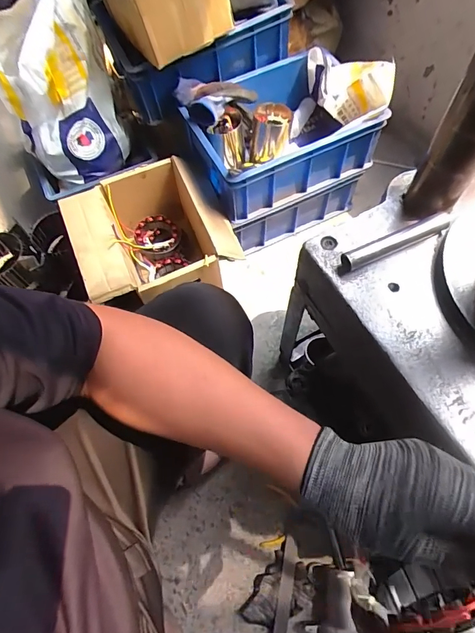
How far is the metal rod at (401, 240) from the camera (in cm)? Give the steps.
Endpoints: (338, 268), (452, 218)
Physical size: about 16.2 cm
Apparent size = sqrt((452 - 338)^2 + (268 - 218)^2) = 124 px
Focal length: about 390 px
Distance from the camera = focal length * physical size / apparent size = 390 * 16.2 / 124 = 51.0 cm
